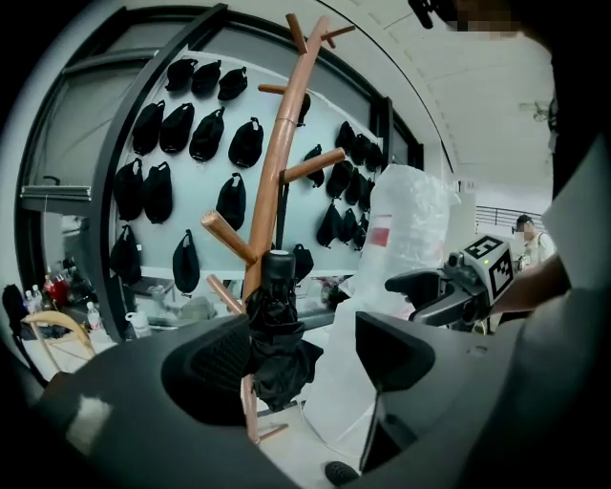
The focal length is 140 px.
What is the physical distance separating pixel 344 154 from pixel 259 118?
0.771m

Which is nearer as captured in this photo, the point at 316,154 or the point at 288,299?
the point at 288,299

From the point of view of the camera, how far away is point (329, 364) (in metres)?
0.483

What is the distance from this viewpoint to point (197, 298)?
2.648ft

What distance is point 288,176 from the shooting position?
17.5cm

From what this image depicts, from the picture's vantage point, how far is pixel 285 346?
16.3 cm

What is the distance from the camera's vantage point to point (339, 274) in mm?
1076

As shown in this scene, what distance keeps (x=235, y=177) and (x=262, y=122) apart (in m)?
0.347

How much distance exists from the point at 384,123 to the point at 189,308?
2187 millimetres

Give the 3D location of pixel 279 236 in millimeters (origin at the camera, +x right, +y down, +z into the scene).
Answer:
(-34, -9, 180)

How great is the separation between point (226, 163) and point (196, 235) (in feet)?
1.207

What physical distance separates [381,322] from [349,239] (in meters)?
0.982

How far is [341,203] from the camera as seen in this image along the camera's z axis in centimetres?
96.3

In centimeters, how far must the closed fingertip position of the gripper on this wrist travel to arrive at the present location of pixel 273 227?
12.2

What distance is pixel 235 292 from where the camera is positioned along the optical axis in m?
0.841

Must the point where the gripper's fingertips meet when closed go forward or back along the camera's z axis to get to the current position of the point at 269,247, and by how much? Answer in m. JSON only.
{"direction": "forward", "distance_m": 0.079}

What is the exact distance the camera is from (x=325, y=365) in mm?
506

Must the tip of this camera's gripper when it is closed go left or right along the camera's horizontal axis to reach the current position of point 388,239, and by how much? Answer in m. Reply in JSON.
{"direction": "right", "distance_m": 0.233}

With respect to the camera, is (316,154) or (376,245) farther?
(316,154)

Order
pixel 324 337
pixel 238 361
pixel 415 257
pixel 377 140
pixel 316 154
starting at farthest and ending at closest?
pixel 377 140 > pixel 324 337 > pixel 316 154 > pixel 415 257 > pixel 238 361

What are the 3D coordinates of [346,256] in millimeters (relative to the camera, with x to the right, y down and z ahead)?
(309, 99, 1084)

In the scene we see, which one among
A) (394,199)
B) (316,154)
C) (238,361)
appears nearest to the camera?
(238,361)

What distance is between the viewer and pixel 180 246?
0.513 meters

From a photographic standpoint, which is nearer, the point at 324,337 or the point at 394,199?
the point at 394,199

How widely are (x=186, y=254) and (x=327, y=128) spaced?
109.8 centimetres

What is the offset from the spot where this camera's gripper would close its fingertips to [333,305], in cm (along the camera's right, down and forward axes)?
(23.8, 49.3, 109.8)

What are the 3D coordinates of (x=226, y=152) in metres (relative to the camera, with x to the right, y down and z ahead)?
(-0.379, -0.439, 0.572)
